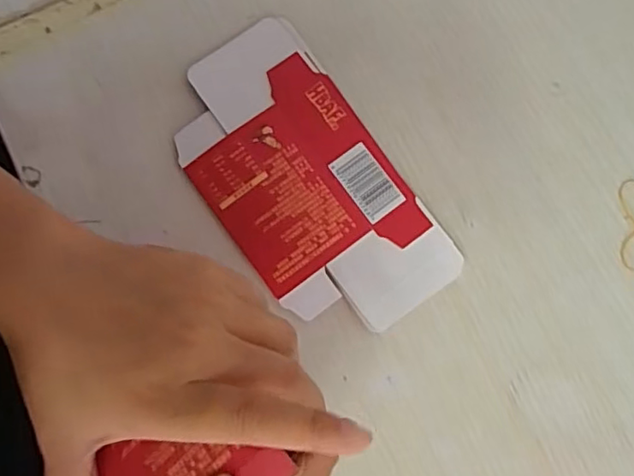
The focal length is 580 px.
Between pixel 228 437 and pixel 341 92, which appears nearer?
pixel 228 437

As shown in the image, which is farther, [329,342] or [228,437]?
[329,342]

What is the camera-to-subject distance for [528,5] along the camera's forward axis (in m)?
0.380

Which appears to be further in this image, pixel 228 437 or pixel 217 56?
pixel 217 56

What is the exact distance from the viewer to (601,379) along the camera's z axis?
0.354m

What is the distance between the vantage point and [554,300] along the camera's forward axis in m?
0.359

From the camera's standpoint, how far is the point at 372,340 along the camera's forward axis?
0.348 meters

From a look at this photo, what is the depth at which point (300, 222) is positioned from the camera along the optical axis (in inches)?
13.74

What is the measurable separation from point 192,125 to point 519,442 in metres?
0.267

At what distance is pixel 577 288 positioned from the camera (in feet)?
1.180

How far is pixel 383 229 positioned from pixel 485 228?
0.064 m

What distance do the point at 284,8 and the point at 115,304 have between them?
227mm

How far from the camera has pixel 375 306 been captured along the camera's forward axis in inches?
13.72

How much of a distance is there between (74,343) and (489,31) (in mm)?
312

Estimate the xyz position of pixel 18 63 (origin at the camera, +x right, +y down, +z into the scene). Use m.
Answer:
(-0.188, -0.110, 0.355)

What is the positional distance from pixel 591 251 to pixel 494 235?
0.060 metres

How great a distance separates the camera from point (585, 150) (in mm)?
371

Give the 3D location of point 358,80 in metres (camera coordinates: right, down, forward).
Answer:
(0.026, -0.100, 0.363)

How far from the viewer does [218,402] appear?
21.6 centimetres

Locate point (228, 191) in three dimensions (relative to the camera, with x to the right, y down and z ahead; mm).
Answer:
(-54, -29, 350)

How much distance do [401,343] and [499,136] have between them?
0.144m
